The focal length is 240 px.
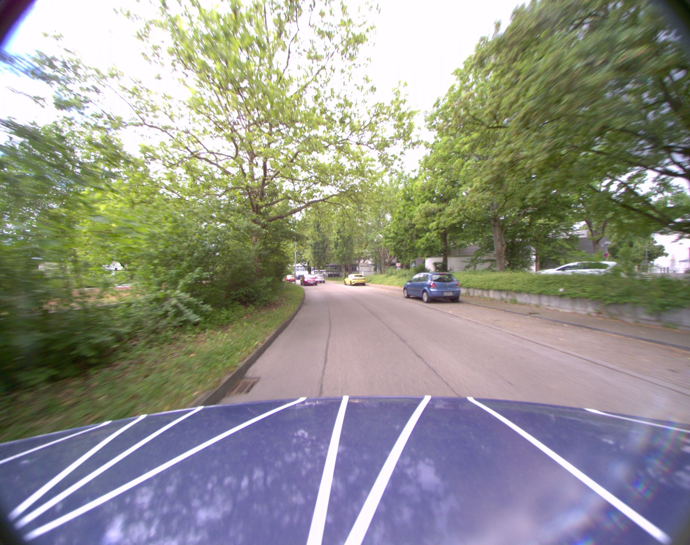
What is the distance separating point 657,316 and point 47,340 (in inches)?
454

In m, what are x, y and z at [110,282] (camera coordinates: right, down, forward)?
(-4.92, 0.14, 5.06)

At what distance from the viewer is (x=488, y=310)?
31.4 ft

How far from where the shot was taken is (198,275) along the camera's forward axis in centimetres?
655

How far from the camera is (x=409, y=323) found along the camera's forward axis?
808cm

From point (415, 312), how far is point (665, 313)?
6.37 metres

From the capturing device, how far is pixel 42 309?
2980 millimetres

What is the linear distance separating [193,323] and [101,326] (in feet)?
7.87

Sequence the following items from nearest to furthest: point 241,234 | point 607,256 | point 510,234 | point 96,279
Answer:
1. point 96,279
2. point 241,234
3. point 510,234
4. point 607,256

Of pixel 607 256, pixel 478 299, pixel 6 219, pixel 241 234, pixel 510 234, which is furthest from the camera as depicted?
pixel 607 256

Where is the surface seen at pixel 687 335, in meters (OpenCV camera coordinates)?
(7.30, 1.29, 5.19)

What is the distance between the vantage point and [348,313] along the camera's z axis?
34.3 ft

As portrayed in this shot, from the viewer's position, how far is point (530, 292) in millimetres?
9493

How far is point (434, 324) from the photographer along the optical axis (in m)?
7.79

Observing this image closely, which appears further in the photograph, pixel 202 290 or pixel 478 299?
pixel 478 299

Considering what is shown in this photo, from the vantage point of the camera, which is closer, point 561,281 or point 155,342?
point 155,342

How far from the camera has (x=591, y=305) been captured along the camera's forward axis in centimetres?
713

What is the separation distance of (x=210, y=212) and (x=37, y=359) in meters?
3.67

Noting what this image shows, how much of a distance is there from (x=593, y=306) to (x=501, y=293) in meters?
3.85

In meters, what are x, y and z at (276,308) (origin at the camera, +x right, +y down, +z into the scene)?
(-3.18, 1.54, 11.07)

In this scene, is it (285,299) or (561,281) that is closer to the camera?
(561,281)

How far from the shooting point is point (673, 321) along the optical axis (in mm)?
5417

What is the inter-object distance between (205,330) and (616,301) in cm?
1089
